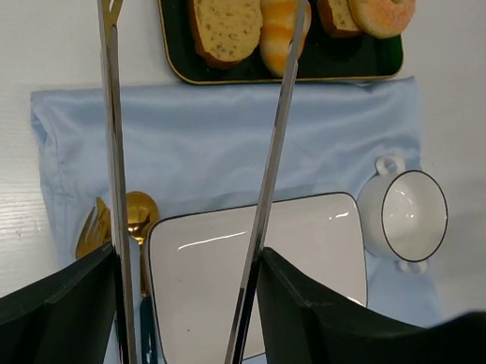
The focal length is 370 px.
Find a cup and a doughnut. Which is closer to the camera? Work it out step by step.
Cup: pixel (402, 203), depth: about 45.8 cm
Doughnut: pixel (383, 7), depth: about 39.8 cm
Comparison: 39.8 < 45.8
Answer: doughnut
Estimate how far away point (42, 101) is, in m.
0.31
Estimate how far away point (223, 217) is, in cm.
36.5
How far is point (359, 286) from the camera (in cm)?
42.5
